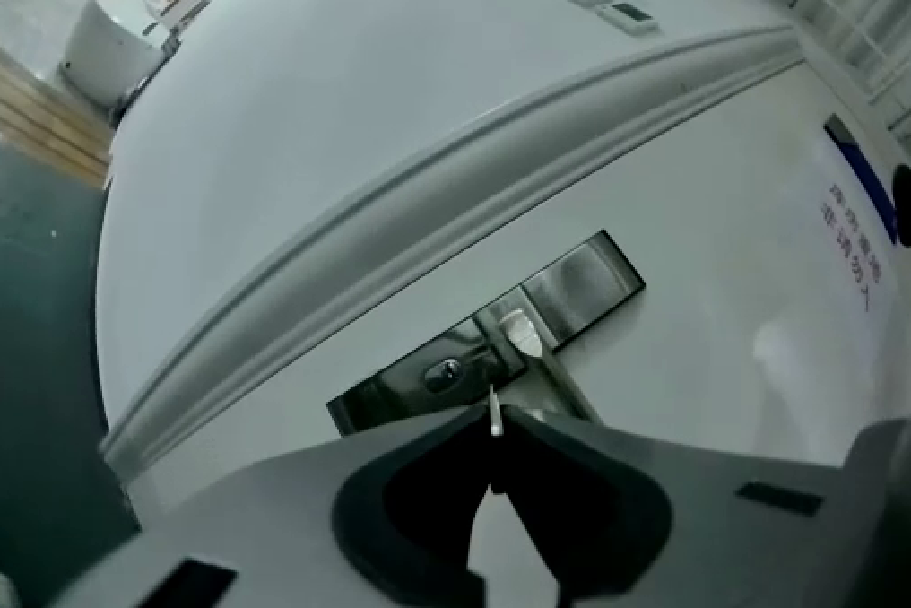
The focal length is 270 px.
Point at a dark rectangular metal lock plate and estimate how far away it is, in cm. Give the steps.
Position in the image: (576, 291)
Opposite edges: (468, 320), (507, 381)
Size in pixels = sqrt((507 - 468)**2 + (381 - 320)**2) = 72 px
Actual size ~ 6.5 cm
Distance from the camera = focal length * actual size / size in pixels = 270 * 6.5 / 72 = 24.4 cm
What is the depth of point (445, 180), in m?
0.263
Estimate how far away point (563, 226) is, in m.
0.266
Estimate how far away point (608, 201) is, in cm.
26.8
